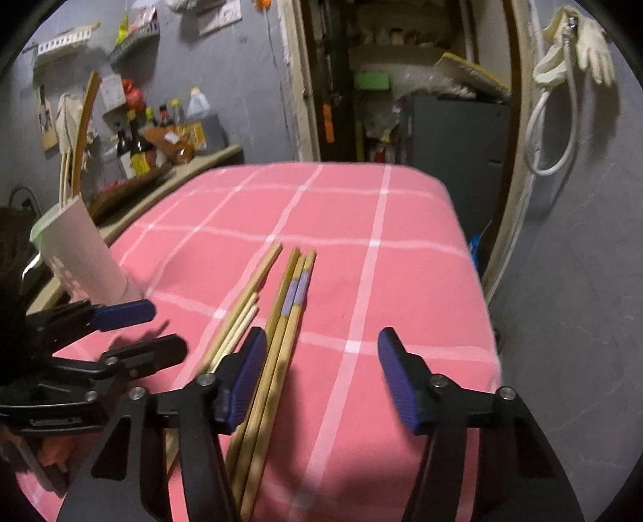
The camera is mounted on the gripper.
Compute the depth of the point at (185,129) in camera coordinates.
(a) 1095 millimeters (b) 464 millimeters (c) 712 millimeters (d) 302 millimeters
(c) 712 millimeters
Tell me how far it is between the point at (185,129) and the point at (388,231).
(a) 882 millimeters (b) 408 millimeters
(a) 882 millimeters
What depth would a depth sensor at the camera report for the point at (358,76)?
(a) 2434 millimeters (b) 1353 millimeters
(b) 1353 millimeters
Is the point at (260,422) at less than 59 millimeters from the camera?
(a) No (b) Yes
(a) No
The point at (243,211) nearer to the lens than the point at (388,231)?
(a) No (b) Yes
(a) No
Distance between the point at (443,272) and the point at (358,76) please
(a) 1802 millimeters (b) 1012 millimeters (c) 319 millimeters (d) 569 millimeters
(a) 1802 millimeters
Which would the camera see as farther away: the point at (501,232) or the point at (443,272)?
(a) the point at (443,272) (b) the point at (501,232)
(b) the point at (501,232)
